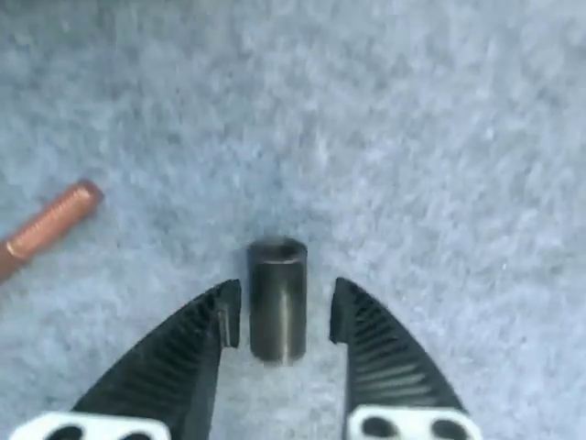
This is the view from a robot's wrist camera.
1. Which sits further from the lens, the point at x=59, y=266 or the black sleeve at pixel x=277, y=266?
point at x=59, y=266
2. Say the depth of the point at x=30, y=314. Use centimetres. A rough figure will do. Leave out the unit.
15
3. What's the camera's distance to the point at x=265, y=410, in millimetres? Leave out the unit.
157
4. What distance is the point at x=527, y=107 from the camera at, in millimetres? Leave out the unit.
117
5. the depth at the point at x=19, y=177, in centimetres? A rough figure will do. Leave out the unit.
13
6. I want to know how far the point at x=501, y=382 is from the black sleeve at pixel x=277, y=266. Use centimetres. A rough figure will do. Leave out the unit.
10
